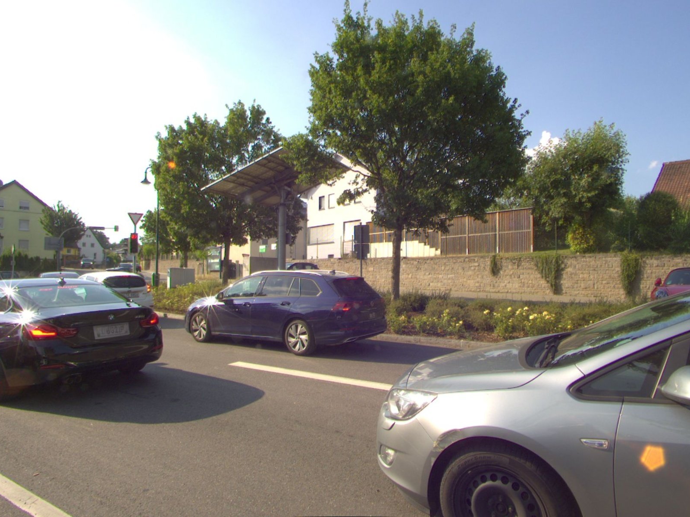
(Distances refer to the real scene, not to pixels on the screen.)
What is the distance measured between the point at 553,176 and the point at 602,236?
170 inches

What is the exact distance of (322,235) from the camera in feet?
141

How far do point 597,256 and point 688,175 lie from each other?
23304 millimetres

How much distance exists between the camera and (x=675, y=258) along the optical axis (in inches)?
691

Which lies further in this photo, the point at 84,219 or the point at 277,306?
the point at 84,219

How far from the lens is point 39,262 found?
50.0 metres

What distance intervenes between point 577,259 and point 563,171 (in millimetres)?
4106

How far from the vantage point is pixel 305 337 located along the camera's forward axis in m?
7.32

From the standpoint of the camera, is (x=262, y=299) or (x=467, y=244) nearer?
(x=262, y=299)

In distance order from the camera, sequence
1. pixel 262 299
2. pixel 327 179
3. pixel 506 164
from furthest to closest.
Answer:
pixel 327 179 → pixel 506 164 → pixel 262 299

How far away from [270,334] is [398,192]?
5197 mm

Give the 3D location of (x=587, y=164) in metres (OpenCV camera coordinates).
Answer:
(11.82, -4.39, 20.79)

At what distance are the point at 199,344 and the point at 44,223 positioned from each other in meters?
66.6

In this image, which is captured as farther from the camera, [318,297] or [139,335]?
[318,297]

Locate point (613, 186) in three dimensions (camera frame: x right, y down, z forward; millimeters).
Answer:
(13343, -3458, 21198)

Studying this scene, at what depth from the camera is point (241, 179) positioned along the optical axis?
14.5 metres

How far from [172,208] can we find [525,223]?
1896 cm

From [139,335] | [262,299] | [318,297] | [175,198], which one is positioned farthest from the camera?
[175,198]

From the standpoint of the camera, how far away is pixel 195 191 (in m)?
17.0

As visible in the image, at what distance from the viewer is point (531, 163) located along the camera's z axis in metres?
9.52

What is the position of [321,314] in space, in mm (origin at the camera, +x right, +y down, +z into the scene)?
(-410, 918, 7188)

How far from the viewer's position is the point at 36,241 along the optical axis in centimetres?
6035

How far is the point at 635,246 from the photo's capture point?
2008 centimetres
